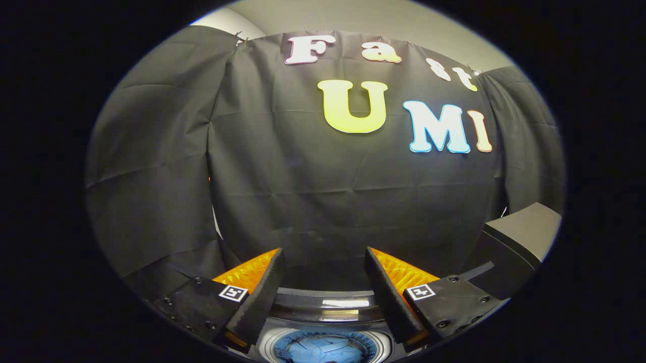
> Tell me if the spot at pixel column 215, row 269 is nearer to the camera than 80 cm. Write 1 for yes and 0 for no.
1
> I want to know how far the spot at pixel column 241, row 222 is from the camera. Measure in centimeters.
61.9 cm
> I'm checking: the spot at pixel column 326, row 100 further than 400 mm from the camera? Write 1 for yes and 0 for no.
1
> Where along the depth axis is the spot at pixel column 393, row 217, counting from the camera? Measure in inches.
28.1 in
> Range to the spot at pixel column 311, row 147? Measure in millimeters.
657 mm
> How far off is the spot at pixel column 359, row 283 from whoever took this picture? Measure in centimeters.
77.0 cm
